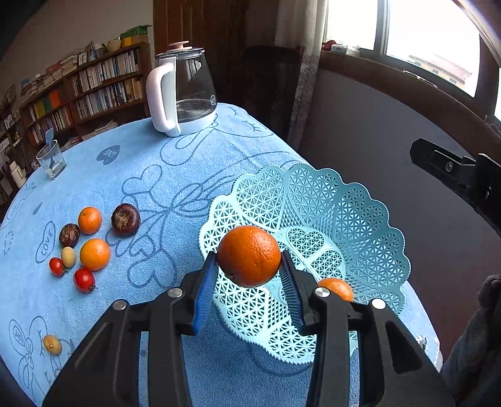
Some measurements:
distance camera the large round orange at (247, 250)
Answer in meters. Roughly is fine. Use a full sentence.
The range from the camera to the large round orange at (247, 250) is 0.10 meters.
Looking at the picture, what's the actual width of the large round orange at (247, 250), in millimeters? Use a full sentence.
The true width of the large round orange at (247, 250) is 36 millimeters.
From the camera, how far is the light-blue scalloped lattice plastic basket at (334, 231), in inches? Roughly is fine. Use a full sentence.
The light-blue scalloped lattice plastic basket at (334, 231) is at a depth of 9 inches.
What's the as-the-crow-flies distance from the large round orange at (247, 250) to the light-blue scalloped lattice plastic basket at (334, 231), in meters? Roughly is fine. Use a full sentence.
The distance from the large round orange at (247, 250) to the light-blue scalloped lattice plastic basket at (334, 231) is 0.17 meters.
